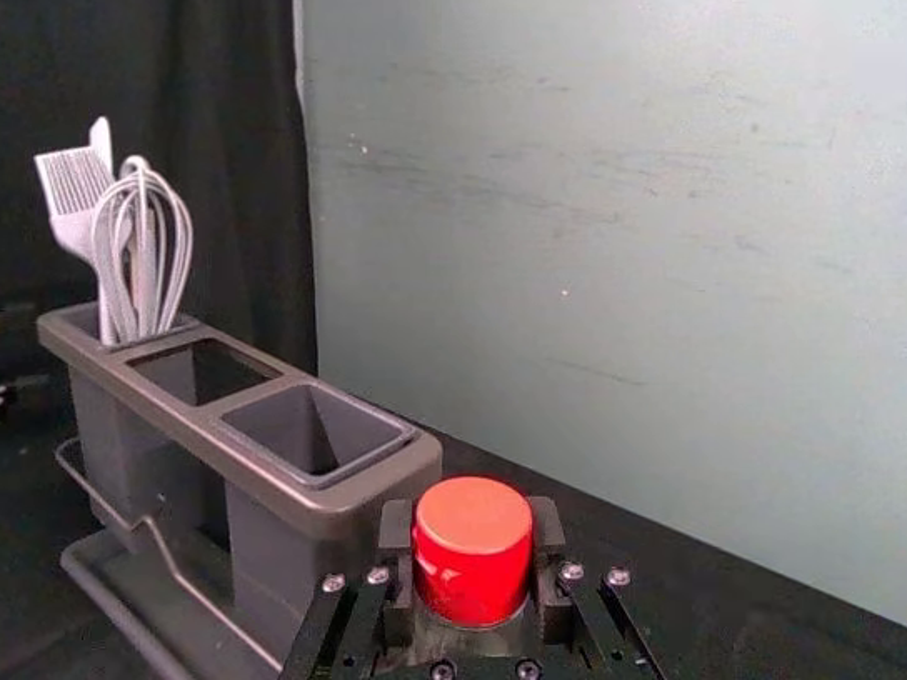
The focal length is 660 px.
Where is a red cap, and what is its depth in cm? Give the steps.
Position in the image: (472, 549)
Edges: (414, 553), (532, 553)
Apparent size = 532 − 414 = 118 px
Real size ≈ 2.5 cm
Distance from the camera = focal length × real size / apparent size = 660 × 2.5 / 118 = 14.0 cm
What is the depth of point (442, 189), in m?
0.875
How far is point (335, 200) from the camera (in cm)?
101.1
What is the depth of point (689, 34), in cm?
63.7
